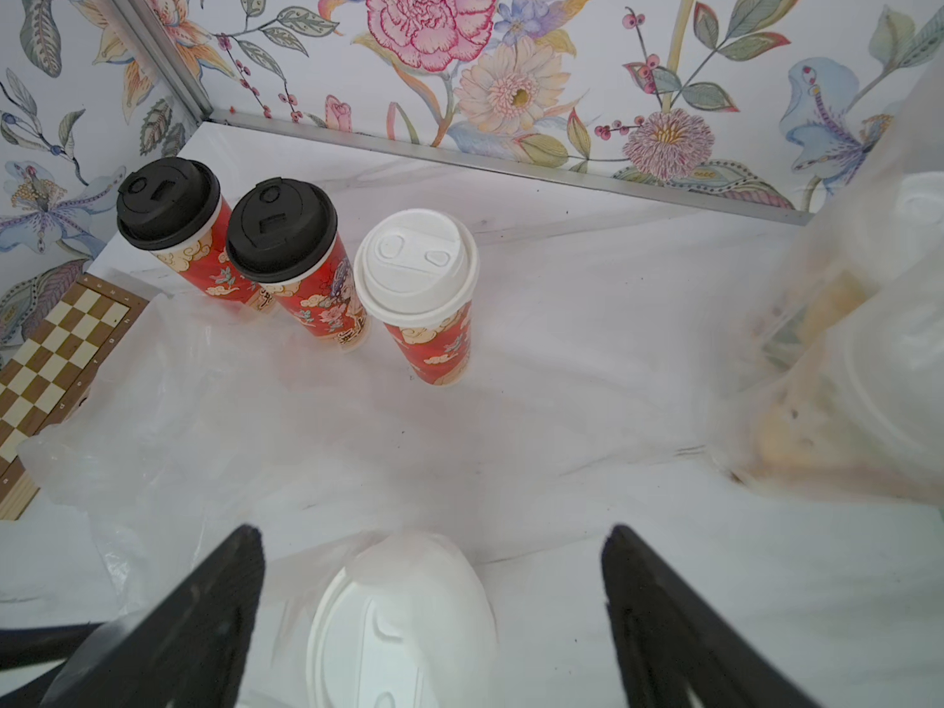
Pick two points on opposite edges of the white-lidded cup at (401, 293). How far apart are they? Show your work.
Physical size ≈ 7.9 cm
Edges: (355, 288), (470, 301)
Apparent size = sqrt((470 - 355)^2 + (301 - 288)^2) = 116 px
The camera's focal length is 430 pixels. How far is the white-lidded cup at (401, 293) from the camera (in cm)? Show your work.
Distance from the camera = focal length * physical size / apparent size = 430 * 7.9 / 116 = 29.3 cm
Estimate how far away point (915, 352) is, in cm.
19.7
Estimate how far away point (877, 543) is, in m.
0.33
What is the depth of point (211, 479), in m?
0.42
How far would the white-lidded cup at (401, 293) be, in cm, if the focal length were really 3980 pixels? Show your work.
Distance from the camera = focal length * physical size / apparent size = 3980 * 7.9 / 116 = 271.1 cm
